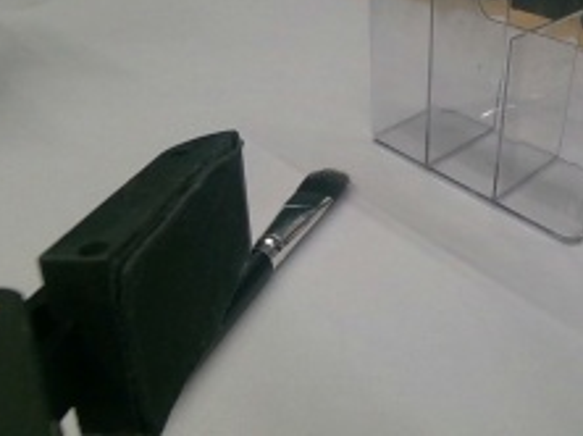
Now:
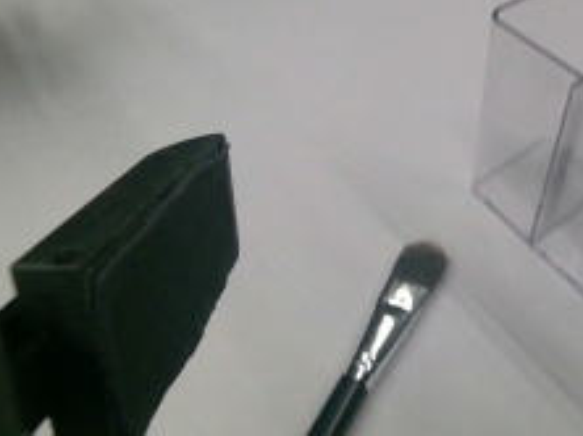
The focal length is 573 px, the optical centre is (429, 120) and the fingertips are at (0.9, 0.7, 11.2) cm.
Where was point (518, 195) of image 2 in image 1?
[414, 139]
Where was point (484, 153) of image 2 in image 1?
[377, 114]
